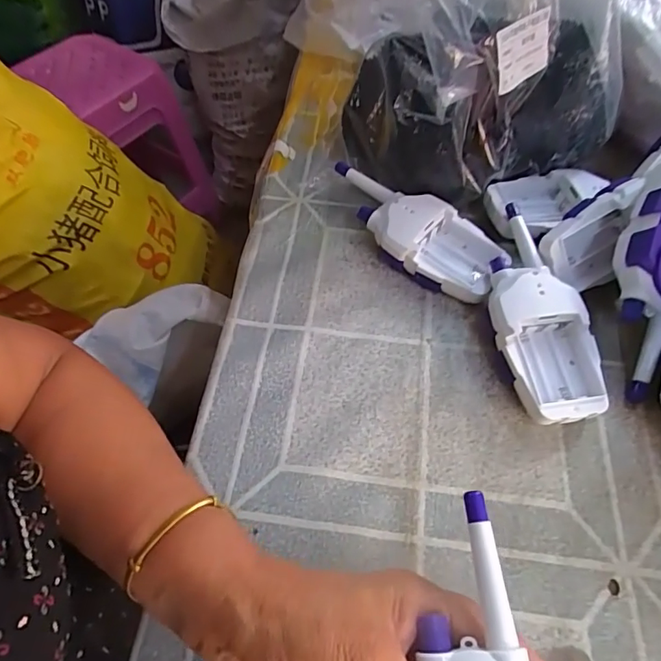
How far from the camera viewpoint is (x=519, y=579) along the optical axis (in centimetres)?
27.5

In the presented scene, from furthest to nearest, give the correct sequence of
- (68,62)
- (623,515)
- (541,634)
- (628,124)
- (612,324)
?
(68,62) > (628,124) > (612,324) > (623,515) > (541,634)

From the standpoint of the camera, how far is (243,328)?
1.205 ft

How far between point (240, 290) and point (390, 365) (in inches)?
5.15

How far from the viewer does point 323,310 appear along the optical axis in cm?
37.5

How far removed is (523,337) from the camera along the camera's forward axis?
1.073 ft

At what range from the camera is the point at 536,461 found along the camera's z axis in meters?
0.31

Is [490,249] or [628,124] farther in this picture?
[628,124]

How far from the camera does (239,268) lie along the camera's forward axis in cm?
39.3

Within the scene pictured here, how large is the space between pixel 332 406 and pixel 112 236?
0.56 metres

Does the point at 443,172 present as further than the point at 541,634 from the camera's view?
Yes

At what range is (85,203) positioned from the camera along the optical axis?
0.70 meters

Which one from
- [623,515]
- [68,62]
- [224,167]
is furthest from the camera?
[224,167]

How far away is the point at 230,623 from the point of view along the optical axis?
0.21 meters

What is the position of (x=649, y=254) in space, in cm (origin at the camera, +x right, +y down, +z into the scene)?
(20.2, -4.8, 30.9)

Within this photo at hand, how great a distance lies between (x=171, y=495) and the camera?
0.833 ft

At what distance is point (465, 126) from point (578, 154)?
0.327 feet

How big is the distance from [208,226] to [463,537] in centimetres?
82.8

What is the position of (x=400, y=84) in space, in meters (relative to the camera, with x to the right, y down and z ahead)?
(0.052, -0.183, 0.365)

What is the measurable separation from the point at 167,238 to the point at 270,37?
1.675 feet

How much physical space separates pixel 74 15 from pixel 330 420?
1250mm

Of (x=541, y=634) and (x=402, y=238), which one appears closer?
(x=541, y=634)

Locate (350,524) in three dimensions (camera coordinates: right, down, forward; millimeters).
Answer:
(12, 116, 292)
